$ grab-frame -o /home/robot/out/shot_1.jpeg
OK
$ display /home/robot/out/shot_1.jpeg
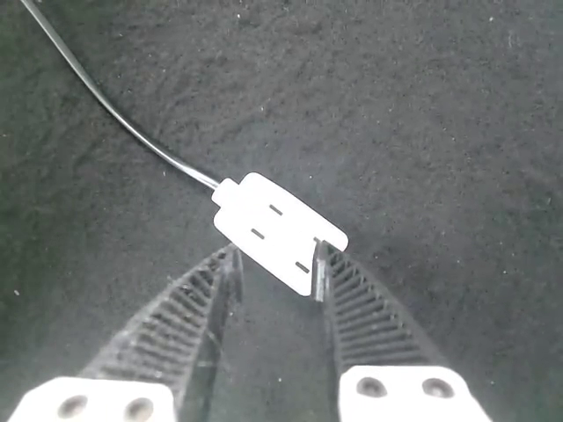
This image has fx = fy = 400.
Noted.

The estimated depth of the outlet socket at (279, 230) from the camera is 6.2 inches.
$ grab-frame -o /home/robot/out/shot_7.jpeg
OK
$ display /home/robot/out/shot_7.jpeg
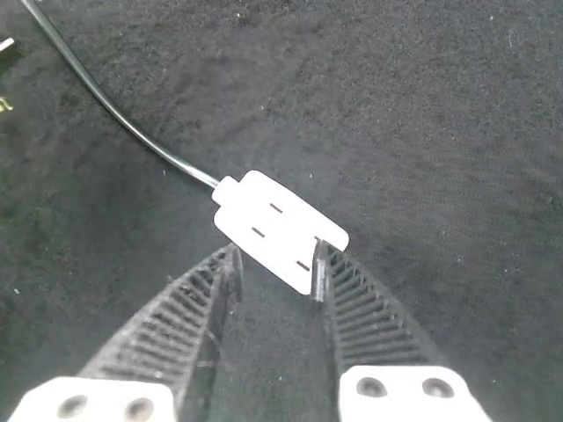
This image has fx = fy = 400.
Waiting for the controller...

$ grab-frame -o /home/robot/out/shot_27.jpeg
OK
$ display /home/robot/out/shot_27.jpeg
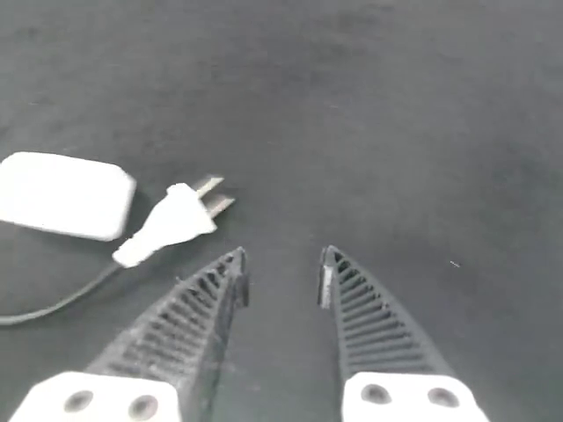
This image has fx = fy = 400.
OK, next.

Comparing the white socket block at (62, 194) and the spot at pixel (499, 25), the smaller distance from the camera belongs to the white socket block at (62, 194).
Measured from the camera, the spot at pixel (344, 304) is 4.1 inches away.
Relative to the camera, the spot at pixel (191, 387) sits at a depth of 3.1 inches.
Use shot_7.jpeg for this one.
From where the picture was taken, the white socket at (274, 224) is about 6.3 inches away.
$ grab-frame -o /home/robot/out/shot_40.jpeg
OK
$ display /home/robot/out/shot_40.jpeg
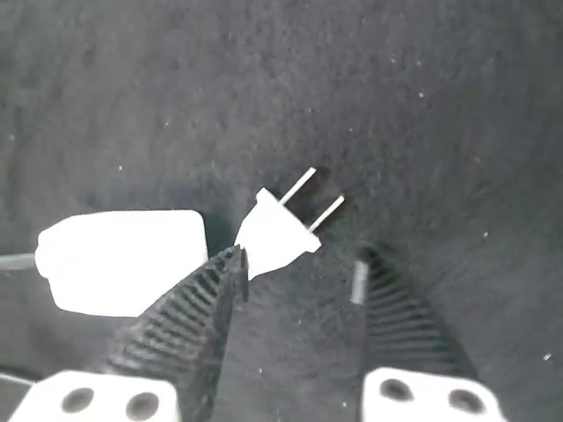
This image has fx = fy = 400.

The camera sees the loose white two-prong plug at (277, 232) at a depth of 4.9 inches.
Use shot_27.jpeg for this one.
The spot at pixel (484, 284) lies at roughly 6.8 inches from the camera.
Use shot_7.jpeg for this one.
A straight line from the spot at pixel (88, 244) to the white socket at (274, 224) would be 3.2 inches long.
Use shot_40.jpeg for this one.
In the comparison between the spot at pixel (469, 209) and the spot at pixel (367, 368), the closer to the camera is the spot at pixel (367, 368).
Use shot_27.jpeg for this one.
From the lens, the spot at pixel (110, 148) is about 7.4 inches away.
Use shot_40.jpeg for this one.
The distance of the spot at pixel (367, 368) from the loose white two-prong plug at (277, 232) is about 2.1 inches.
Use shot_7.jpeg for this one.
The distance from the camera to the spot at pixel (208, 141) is 7.1 inches.
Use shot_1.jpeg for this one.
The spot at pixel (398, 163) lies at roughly 7.1 inches from the camera.
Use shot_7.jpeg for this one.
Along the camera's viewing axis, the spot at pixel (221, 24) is 7.4 inches out.
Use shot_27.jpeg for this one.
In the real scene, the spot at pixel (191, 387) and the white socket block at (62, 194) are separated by 4.6 inches, point to point.
